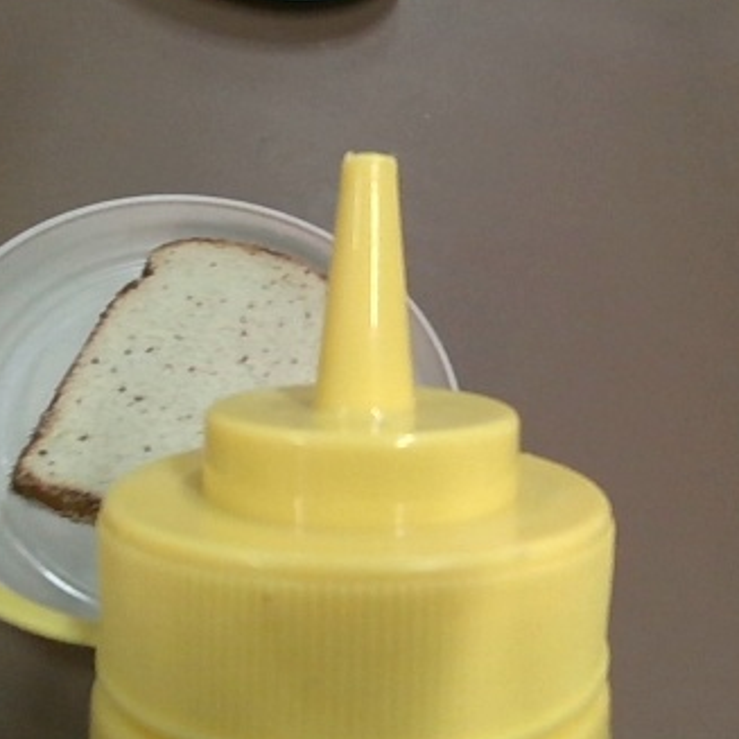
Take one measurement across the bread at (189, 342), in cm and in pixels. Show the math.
Physical span ≈ 13.7 cm
Edges: (23, 447), (310, 267)
Span in pixels = √((310 - 23)² + (447 - 267)²) = 339 px
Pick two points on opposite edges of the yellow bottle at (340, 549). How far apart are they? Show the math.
Physical span ≈ 5.5 cm
Edges: (100, 545), (611, 555)
Span in pixels = √((611 - 100)² + (555 - 545)²) = 511 px
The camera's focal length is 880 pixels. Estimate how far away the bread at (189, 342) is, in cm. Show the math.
Distance from the camera = focal length · physical span / span in pixels = 880 · 13.7 / 339 = 35.6 cm
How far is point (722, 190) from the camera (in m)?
0.536
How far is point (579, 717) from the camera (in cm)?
9.5
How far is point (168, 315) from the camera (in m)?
0.344
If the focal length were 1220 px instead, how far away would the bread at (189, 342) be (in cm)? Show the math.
Distance from the camera = focal length · physical span / span in pixels = 1220 · 13.7 / 339 = 49.3 cm
